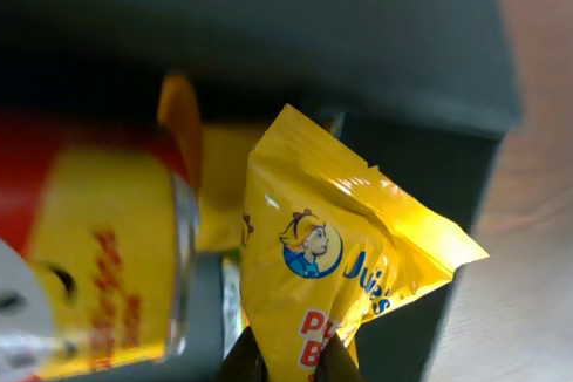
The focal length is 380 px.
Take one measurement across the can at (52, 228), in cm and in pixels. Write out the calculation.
Physical size: about 5.5 cm
Edges: (52, 121), (52, 379)
Size in pixels = 379 - 121 = 258 px
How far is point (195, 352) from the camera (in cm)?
17.8
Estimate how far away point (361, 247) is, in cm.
8.2
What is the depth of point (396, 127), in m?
0.141
